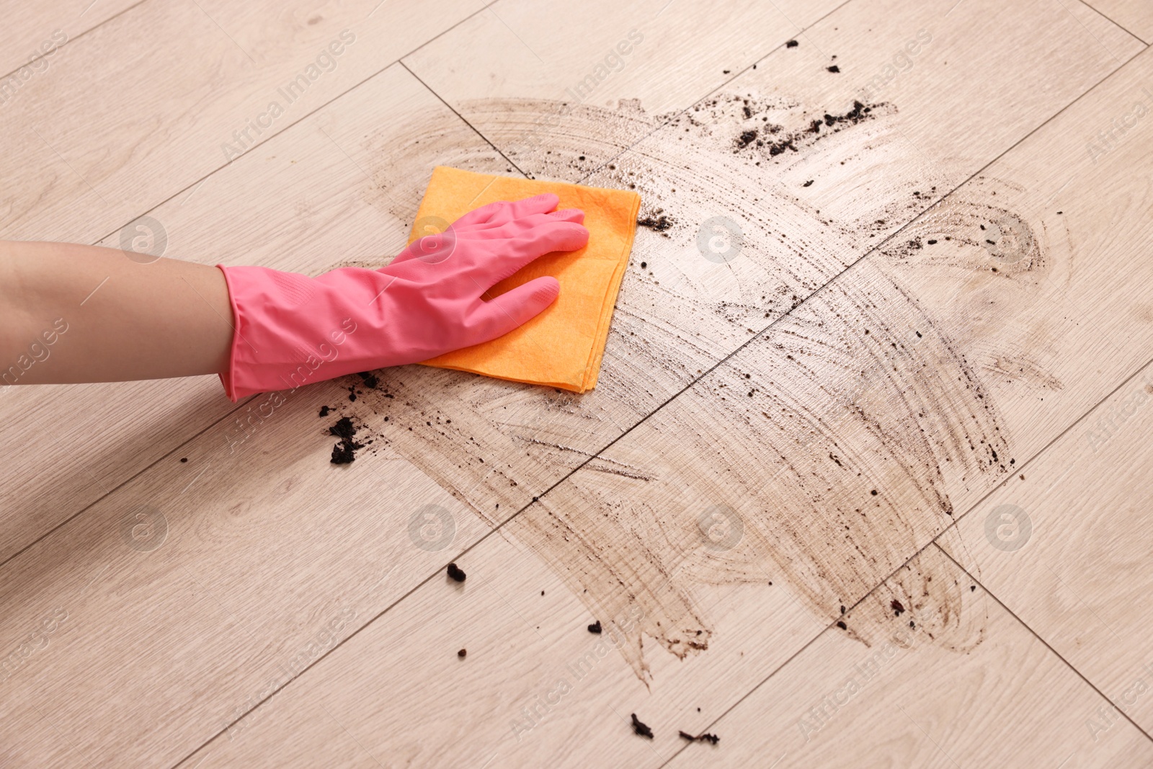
More than 100mm wide: is that true of the orange cleaning cloth? -> yes
i need the depth for the orange cleaning cloth -> approximately 836mm
